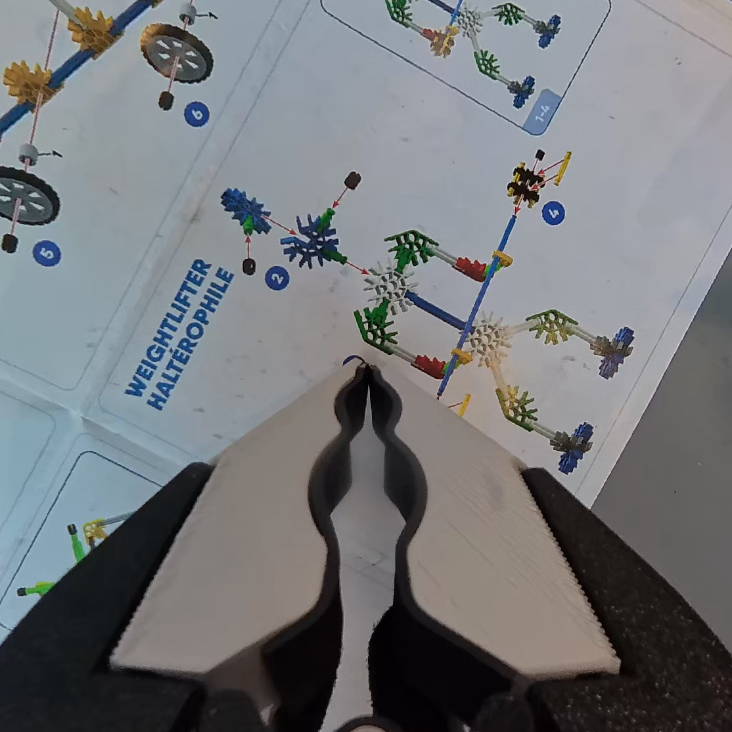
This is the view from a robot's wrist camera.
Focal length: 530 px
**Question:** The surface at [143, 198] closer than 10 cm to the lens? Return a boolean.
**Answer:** false

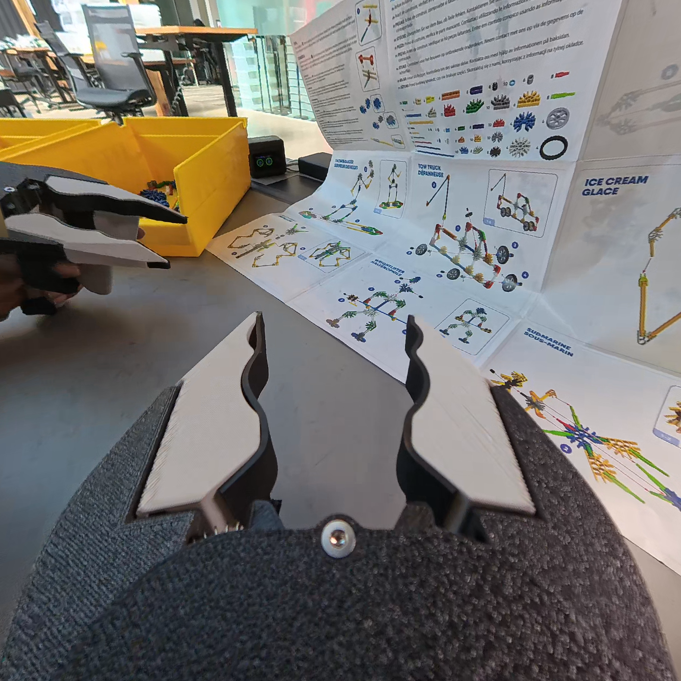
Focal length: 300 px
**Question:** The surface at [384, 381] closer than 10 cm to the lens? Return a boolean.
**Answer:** false

